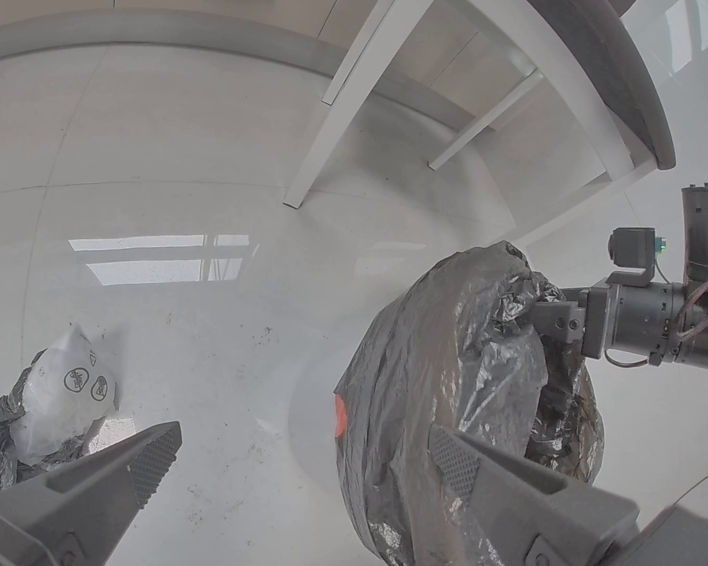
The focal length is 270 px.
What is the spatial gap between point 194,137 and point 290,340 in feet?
1.21

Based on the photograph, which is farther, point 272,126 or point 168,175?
point 272,126

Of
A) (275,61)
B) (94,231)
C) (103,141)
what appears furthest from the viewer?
(275,61)

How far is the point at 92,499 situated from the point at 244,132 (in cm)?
52.9

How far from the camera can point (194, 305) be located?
0.28 m

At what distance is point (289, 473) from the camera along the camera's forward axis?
0.27 metres

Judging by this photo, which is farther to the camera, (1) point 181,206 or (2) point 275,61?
(2) point 275,61

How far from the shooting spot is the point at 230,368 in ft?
0.92

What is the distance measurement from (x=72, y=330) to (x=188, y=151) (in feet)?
1.08

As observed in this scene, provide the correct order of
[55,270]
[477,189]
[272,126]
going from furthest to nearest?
[477,189] → [272,126] → [55,270]

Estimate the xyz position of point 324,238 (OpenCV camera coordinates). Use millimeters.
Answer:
(-46, -72, 428)

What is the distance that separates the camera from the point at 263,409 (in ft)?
0.93

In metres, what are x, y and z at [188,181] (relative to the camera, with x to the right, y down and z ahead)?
(-0.238, -0.156, 0.333)

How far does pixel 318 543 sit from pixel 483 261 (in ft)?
1.22

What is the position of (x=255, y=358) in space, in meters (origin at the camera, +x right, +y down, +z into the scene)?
(-0.117, 0.092, 0.301)

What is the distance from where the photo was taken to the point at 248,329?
309mm

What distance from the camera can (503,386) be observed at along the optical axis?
108 mm

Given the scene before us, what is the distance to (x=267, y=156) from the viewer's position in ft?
1.42

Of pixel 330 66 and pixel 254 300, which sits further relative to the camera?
pixel 330 66

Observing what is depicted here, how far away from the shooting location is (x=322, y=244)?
42.1 centimetres

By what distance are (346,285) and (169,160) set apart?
339 millimetres

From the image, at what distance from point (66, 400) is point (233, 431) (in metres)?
0.18

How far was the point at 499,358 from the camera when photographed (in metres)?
0.11
